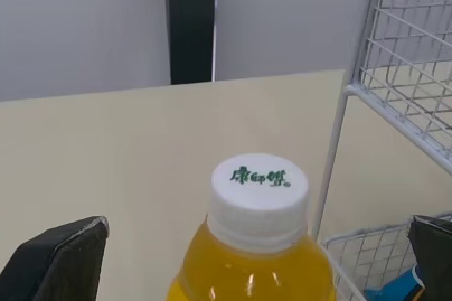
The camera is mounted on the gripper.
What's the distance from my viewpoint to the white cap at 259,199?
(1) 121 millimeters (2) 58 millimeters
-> 1
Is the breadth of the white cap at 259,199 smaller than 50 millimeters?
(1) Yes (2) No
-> 1
